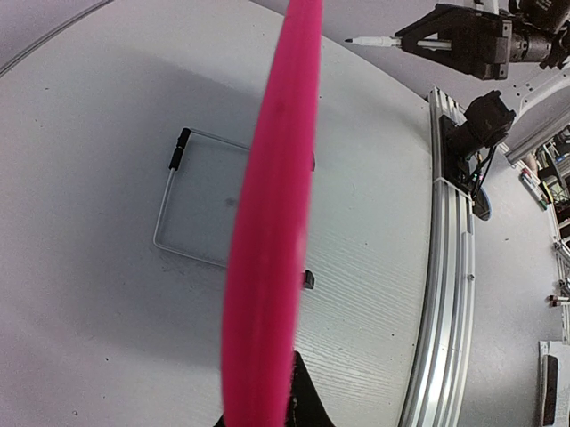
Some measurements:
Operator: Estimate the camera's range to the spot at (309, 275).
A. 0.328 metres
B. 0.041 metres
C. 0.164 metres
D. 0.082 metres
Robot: A
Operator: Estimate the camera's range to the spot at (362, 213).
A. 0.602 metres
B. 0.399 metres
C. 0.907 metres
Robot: B
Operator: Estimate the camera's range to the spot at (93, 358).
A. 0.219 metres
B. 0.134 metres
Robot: A
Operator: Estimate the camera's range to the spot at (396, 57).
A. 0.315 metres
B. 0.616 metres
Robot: B
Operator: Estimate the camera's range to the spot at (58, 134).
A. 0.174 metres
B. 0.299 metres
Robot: B
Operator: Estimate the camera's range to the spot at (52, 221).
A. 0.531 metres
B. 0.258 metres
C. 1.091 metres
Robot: B
